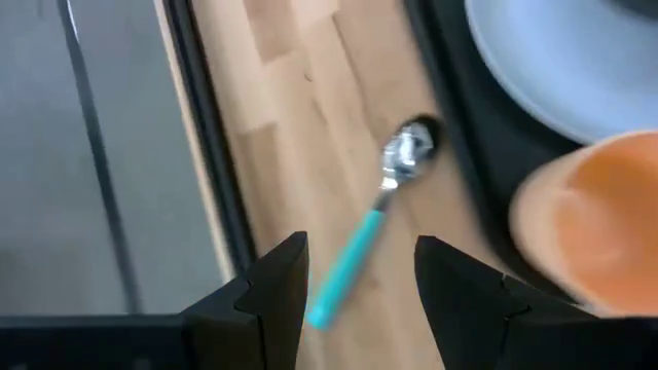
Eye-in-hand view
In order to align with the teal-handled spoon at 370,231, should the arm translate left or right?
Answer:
right
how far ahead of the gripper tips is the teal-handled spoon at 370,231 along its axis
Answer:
approximately 13.4 centimetres
